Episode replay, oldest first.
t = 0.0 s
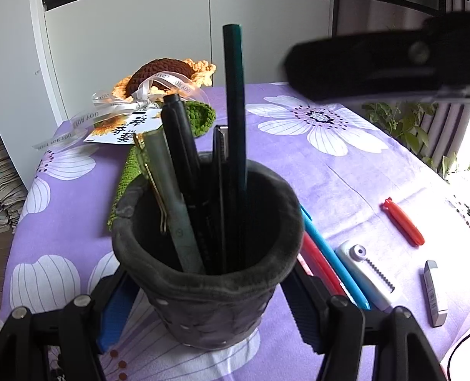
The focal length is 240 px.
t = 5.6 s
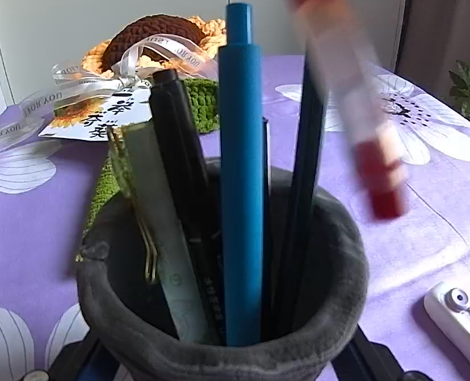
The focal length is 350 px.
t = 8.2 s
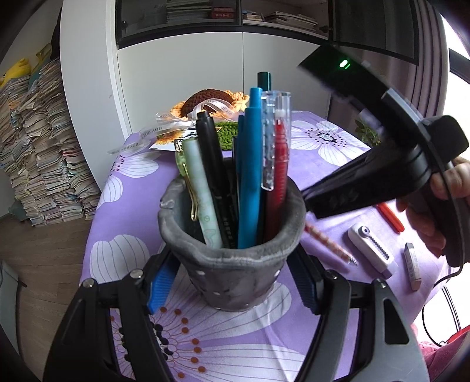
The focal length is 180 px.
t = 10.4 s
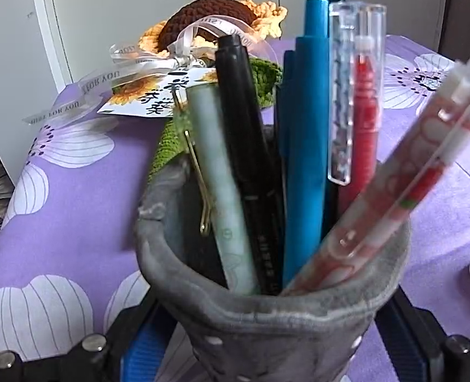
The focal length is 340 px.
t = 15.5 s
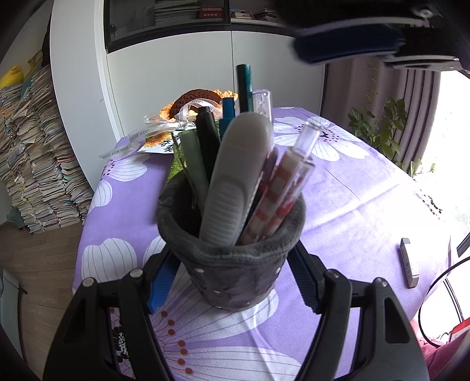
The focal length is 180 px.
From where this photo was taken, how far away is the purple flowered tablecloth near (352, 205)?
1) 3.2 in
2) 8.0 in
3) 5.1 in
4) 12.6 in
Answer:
2
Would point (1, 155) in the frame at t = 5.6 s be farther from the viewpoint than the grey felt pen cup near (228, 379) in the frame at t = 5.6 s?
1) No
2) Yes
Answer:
2
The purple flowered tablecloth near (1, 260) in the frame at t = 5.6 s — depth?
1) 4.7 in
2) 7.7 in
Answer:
2
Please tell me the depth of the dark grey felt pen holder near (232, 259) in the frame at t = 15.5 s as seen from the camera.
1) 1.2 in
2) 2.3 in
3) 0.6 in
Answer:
2
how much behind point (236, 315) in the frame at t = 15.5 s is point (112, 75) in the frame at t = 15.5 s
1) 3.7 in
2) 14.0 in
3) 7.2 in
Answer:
2
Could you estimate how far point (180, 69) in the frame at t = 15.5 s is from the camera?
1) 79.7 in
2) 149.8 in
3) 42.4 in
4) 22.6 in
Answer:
4
